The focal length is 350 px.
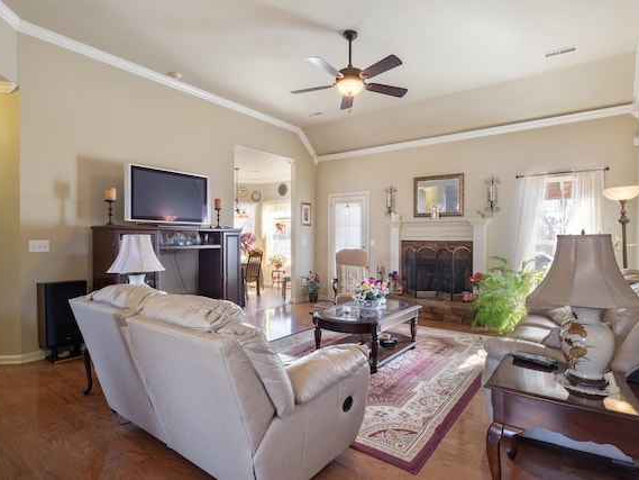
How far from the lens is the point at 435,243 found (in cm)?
609

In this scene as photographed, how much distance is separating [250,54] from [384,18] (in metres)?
1.65

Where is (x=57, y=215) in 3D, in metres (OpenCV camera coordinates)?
(-2.89, -0.27, 3.96)

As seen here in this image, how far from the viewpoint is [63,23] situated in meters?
3.64

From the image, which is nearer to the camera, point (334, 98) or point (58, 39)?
point (58, 39)

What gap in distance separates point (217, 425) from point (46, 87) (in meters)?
4.17

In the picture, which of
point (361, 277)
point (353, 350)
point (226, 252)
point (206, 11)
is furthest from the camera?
point (361, 277)

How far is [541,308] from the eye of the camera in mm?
3733

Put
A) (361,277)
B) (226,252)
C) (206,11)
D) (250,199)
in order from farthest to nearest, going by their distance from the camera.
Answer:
(250,199), (361,277), (226,252), (206,11)

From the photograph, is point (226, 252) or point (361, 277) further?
point (361, 277)

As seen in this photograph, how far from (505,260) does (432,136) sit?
2.44m

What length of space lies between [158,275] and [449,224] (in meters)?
4.52

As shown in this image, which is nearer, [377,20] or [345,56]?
[377,20]

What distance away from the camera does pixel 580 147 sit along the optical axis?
16.3 feet

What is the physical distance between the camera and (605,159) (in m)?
4.77

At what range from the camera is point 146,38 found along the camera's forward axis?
392 centimetres

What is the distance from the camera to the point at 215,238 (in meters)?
5.15

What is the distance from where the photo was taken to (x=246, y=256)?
9.30 meters

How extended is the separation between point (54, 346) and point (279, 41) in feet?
13.2

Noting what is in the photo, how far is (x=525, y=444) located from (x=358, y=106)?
16.8 ft

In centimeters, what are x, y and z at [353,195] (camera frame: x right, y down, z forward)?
(69, -91, 715)

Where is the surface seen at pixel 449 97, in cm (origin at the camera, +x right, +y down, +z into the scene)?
(198, -217, 531)

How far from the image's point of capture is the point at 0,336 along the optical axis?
367cm
